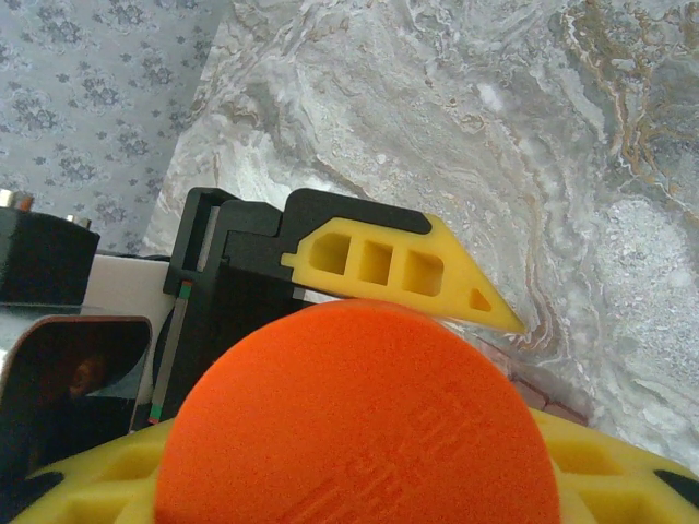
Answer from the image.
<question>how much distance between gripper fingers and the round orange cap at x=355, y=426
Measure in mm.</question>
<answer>It measures 52 mm.</answer>
